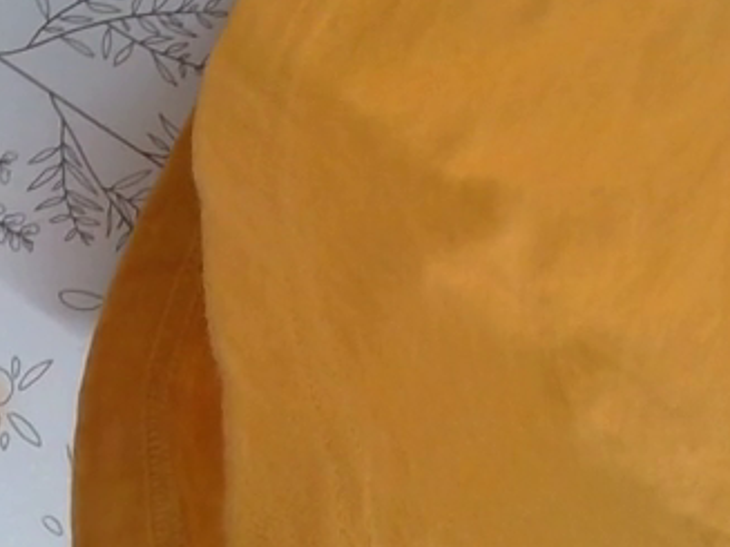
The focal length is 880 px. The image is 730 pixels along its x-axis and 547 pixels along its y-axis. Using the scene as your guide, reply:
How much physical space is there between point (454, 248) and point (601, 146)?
2.12 inches

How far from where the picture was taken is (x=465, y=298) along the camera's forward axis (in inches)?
8.82

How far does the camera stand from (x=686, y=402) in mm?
266

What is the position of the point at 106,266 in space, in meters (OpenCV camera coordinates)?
(-0.061, -0.002, 0.203)

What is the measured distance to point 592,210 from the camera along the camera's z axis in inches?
9.77

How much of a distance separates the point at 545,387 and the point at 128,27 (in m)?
0.136

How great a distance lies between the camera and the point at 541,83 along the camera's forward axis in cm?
23.7

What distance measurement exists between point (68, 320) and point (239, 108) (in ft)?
0.210

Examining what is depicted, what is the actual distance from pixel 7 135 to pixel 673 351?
0.190m

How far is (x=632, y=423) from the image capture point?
252mm

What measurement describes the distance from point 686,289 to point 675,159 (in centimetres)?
3.7

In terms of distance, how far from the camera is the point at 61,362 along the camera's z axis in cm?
20.3

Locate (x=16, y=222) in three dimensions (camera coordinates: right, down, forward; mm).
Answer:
(-78, -12, 191)

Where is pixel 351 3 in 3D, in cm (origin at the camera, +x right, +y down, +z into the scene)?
(-0.4, -6.2, 21.1)

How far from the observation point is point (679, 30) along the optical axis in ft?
0.831

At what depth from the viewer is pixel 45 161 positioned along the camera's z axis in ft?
0.629

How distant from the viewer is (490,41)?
22.9 cm
